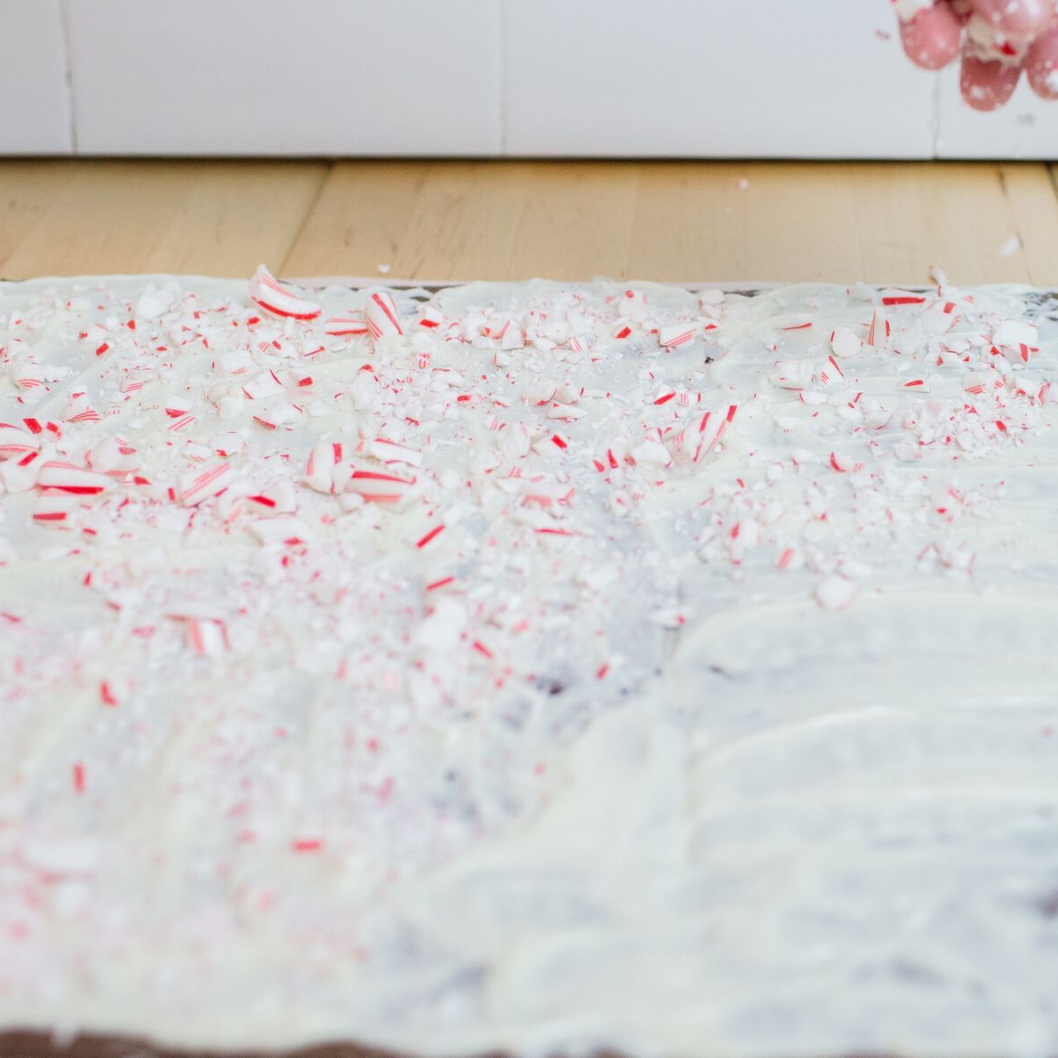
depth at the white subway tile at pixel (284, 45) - 87.3 cm
